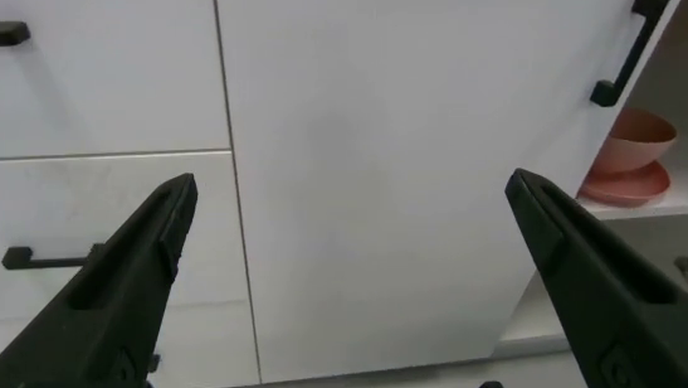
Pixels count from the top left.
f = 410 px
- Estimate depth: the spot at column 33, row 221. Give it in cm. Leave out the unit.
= 37
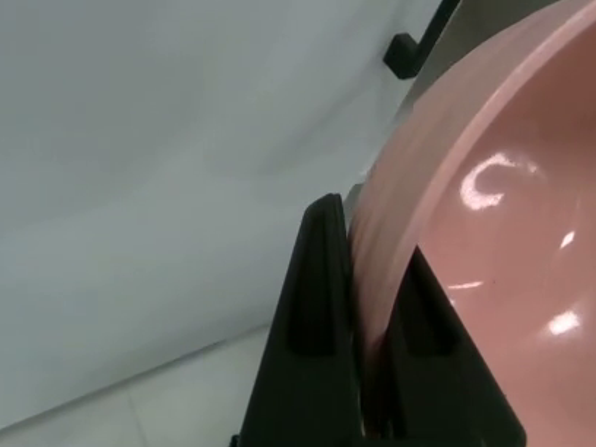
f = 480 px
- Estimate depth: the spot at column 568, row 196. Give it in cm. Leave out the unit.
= 16
